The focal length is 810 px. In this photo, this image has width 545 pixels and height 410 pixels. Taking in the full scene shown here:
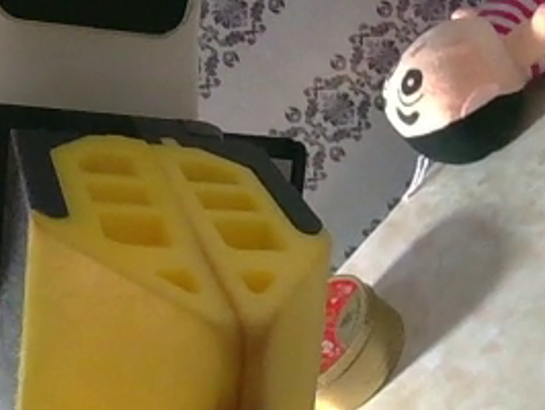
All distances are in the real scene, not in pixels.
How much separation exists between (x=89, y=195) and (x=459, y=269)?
48.6 cm

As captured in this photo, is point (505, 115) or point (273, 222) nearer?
point (273, 222)

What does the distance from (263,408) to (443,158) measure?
56.0 cm

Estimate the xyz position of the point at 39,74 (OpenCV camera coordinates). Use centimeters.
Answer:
(-5.1, -2.9, 17.3)

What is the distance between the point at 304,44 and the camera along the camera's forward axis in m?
0.713

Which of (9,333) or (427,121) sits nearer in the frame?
(9,333)

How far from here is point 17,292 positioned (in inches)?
4.96

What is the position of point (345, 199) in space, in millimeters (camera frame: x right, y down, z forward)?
(64, -5, 763)

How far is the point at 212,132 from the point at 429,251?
1.533 feet

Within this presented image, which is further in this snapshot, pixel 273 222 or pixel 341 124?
pixel 341 124

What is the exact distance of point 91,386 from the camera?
11.2 cm

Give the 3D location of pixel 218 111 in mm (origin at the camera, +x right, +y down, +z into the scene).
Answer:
(-49, -81, 708)

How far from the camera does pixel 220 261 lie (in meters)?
0.121

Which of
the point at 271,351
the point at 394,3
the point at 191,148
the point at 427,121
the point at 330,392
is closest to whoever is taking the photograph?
the point at 271,351

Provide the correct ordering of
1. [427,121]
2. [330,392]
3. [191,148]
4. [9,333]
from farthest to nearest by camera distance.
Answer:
1. [427,121]
2. [330,392]
3. [191,148]
4. [9,333]

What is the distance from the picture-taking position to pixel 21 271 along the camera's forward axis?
0.122 metres

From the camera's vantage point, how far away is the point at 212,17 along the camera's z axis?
685 millimetres

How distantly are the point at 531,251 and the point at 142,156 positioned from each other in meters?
0.439

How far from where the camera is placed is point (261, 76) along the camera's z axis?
71.0 centimetres

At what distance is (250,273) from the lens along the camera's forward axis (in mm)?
120

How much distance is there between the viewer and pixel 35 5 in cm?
16.6

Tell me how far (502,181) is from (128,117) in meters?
0.480

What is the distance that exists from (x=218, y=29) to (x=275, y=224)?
0.573 m
